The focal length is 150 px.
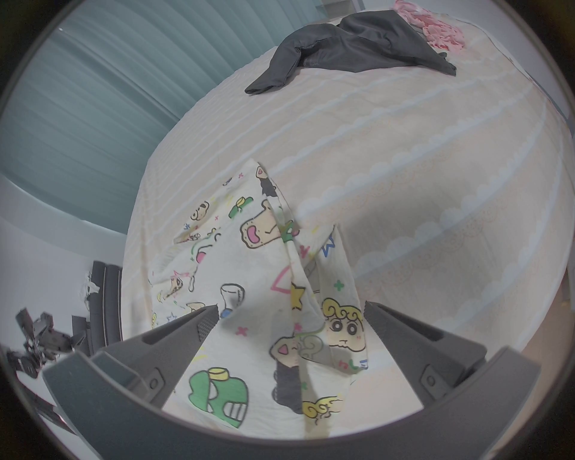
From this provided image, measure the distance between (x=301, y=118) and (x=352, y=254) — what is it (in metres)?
0.22

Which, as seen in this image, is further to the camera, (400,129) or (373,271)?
(400,129)

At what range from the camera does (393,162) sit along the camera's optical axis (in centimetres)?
13.5

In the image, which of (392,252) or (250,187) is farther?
(250,187)

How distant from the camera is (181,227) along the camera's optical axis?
0.887 ft

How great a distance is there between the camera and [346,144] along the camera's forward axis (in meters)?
0.17

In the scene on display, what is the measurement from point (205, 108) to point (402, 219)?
862mm

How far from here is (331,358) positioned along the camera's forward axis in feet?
0.32

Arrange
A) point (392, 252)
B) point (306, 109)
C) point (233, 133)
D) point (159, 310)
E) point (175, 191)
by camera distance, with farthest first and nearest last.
point (175, 191), point (233, 133), point (306, 109), point (159, 310), point (392, 252)

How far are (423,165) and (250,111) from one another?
0.37m

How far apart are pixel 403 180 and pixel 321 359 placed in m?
0.18

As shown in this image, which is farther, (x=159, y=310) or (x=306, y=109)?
(x=306, y=109)

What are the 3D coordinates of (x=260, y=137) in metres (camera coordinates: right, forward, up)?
(-0.046, 0.245, 0.163)

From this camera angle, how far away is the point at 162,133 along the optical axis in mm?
946

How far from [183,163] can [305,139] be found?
397 mm

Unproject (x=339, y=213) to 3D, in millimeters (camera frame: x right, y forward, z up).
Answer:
(51, 146, 16)

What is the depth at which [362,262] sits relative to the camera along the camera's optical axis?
12.4cm

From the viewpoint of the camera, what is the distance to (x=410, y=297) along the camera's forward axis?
97mm

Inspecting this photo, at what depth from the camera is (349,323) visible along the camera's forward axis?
0.11 metres

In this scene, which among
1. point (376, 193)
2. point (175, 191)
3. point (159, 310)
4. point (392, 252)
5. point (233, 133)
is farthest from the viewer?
point (175, 191)

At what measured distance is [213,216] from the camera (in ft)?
0.76

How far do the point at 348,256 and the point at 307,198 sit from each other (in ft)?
0.24

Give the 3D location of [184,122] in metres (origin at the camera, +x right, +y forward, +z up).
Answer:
(-0.577, 0.662, 0.603)
